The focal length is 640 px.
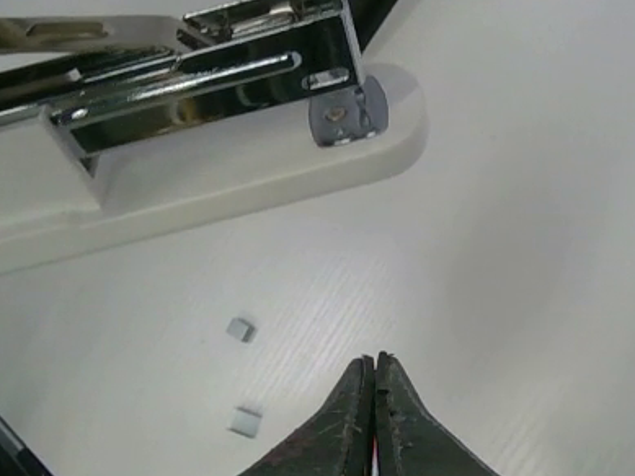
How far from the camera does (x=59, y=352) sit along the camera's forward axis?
437 mm

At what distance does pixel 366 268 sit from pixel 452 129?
92mm

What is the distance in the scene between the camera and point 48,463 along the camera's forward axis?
0.413 metres

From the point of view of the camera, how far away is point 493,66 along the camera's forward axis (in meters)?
0.358

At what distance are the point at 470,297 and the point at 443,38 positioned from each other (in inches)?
6.23

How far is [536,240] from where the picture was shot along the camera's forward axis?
31.7cm

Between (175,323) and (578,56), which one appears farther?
(175,323)

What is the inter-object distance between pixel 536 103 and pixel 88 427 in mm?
330

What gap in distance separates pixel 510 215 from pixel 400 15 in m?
0.151

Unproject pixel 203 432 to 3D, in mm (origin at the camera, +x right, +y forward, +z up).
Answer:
(-65, 370, -112)

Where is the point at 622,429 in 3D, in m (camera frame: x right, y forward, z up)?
(0.139, 0.272, -0.087)

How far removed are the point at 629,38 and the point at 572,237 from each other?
4.46 inches

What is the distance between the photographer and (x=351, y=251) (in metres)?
0.362

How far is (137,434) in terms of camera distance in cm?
39.0

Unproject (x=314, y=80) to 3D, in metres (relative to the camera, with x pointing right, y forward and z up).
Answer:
(0.000, 0.120, 0.029)

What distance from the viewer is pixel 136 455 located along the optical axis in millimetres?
386

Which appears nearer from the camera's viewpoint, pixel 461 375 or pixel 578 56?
pixel 461 375

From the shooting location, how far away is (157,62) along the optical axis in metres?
0.123

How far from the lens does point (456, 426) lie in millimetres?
306

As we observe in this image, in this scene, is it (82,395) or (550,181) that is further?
(82,395)

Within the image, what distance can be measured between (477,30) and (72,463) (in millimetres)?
359

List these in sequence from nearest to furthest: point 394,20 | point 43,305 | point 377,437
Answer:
1. point 377,437
2. point 394,20
3. point 43,305

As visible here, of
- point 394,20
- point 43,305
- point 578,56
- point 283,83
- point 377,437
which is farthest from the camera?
point 43,305
